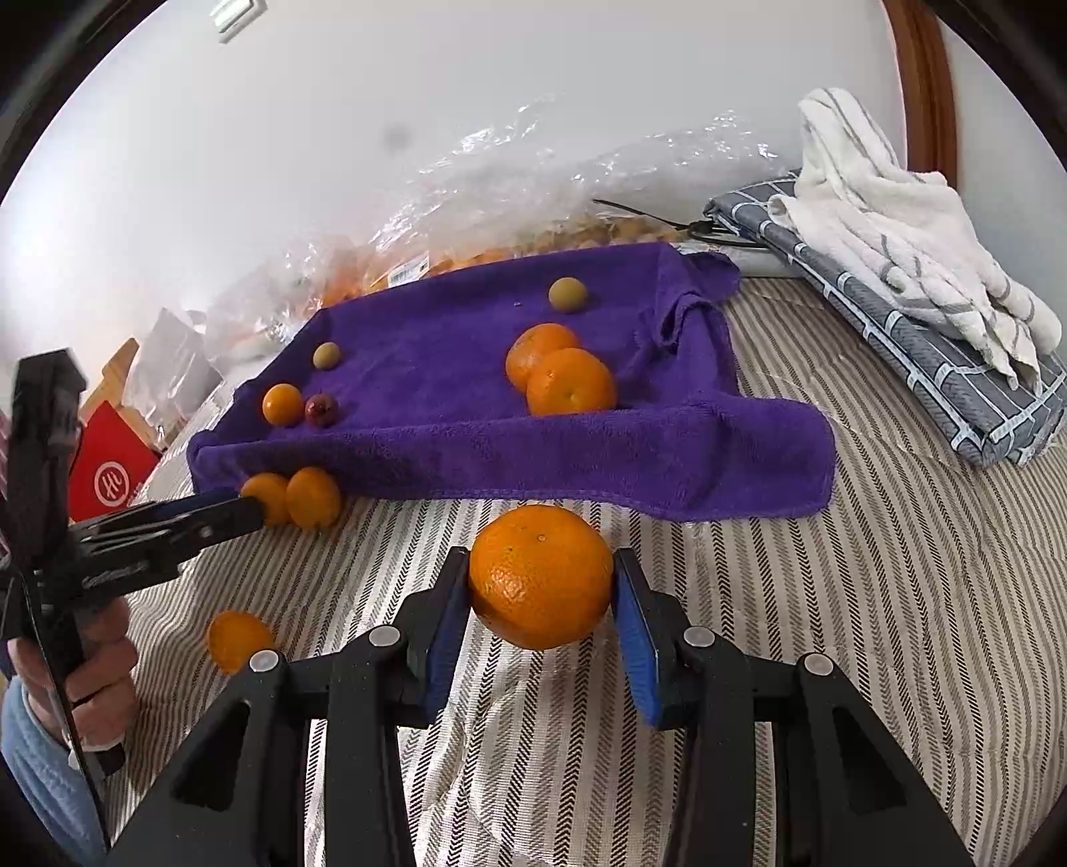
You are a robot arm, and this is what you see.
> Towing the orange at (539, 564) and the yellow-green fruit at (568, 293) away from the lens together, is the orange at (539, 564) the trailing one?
yes
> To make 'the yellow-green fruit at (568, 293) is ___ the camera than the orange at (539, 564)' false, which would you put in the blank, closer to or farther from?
closer to
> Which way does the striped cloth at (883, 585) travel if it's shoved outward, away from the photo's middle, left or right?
right
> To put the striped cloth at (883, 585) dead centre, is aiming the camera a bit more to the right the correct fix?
yes
